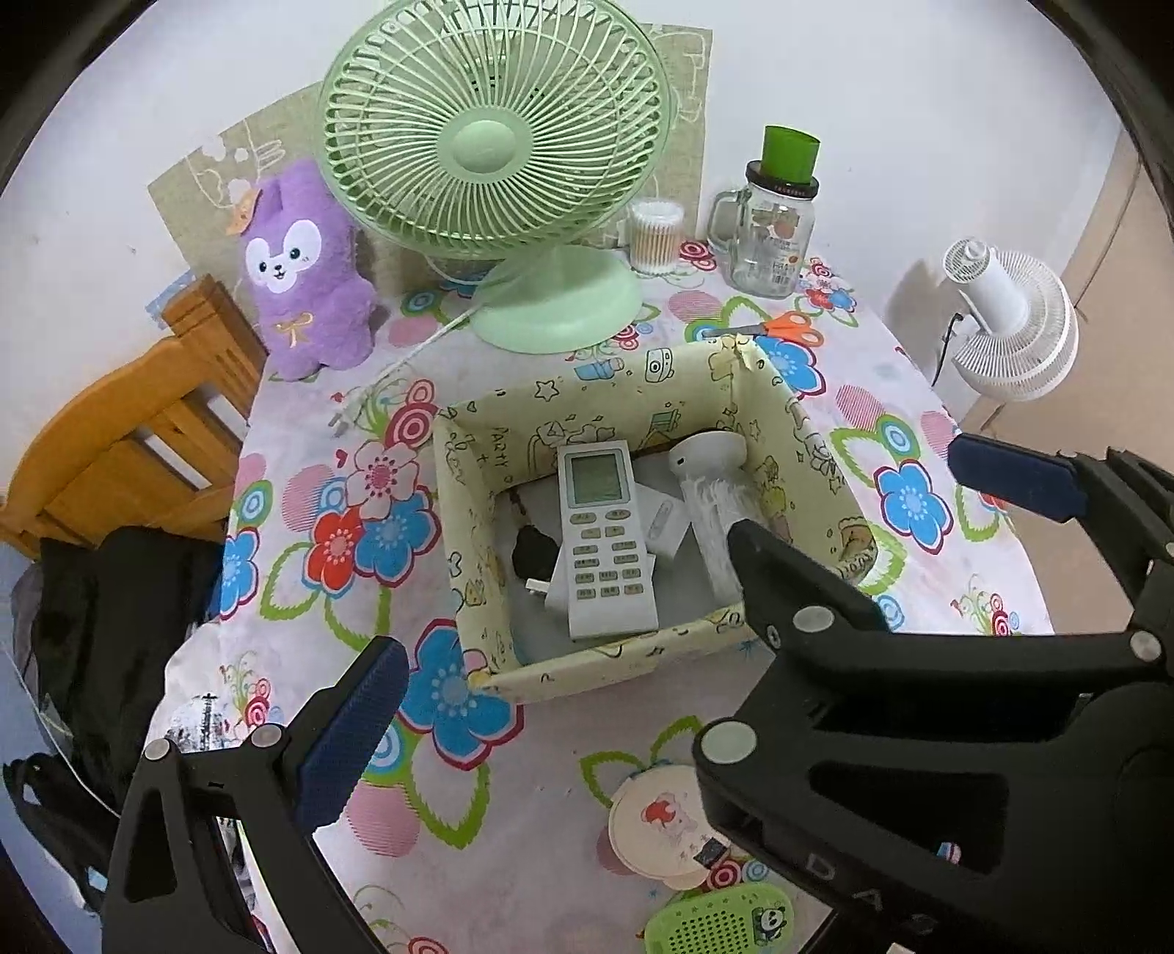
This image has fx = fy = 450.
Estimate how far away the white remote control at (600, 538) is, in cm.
24.2
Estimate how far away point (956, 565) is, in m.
0.275
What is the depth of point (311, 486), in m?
0.335
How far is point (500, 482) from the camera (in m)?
0.295
